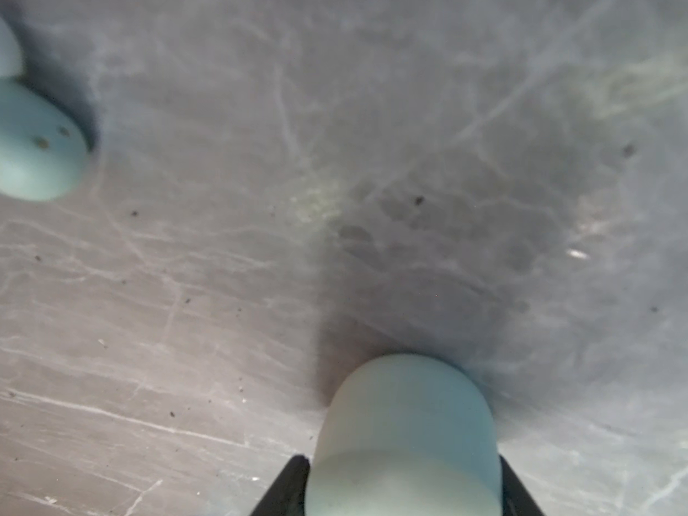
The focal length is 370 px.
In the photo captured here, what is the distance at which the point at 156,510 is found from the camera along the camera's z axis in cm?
18.5

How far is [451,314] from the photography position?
0.075 meters

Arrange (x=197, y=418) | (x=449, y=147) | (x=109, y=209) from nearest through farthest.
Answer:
1. (x=449, y=147)
2. (x=109, y=209)
3. (x=197, y=418)

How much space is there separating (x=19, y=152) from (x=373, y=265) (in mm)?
58

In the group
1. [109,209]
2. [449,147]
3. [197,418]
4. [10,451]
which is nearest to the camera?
[449,147]

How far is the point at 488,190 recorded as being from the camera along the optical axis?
5.9 cm

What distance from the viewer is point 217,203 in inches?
2.97

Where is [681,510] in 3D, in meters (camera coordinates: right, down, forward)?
(0.096, 0.068, 0.093)

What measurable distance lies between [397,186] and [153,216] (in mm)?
51

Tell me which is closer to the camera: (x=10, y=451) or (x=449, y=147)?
(x=449, y=147)

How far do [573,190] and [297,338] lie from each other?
67mm

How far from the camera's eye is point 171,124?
68 mm

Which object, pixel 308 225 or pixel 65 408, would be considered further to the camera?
pixel 65 408

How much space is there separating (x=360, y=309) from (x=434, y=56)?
4.9 cm

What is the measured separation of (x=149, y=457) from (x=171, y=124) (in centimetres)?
13.0

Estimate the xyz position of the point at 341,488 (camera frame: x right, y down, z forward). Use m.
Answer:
(0.000, 0.043, 0.075)

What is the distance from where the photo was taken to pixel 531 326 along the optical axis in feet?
0.235

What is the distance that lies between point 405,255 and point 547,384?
0.148ft

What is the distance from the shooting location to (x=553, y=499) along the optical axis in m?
0.104

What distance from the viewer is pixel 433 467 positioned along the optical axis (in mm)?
70

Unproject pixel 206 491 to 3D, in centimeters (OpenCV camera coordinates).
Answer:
(-5.4, 8.8, 15.8)

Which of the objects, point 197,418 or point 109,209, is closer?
point 109,209

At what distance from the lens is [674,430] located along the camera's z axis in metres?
0.077
